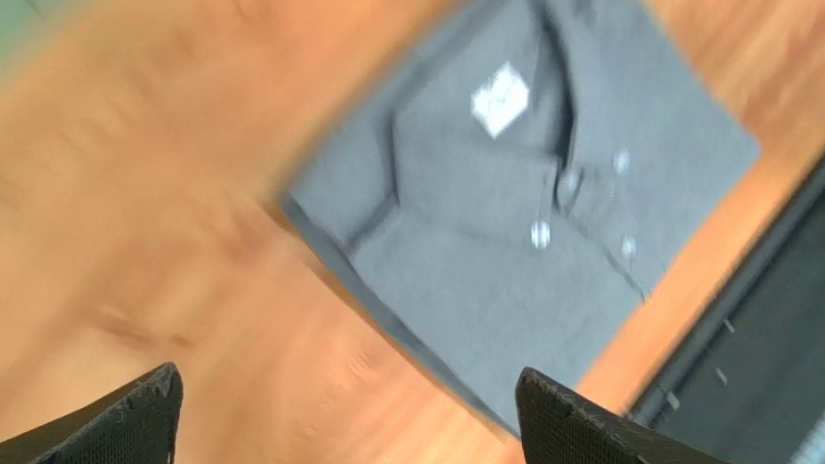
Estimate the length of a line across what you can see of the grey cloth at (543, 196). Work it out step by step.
Physical span ≈ 21.7 cm
Opposite edges: (405, 60), (646, 296)
Apparent span = √((646 - 405)² + (296 - 60)²) = 337 px
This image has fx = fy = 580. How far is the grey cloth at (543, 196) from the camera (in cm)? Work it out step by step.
Distance = focal length · physical span / apparent span = 580 · 21.7 / 337 = 37.3 cm
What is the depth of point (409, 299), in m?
0.34
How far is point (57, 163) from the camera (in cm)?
31.5
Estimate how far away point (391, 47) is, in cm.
35.8
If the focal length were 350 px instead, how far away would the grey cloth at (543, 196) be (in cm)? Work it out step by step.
Distance = focal length · physical span / apparent span = 350 · 21.7 / 337 = 22.5 cm
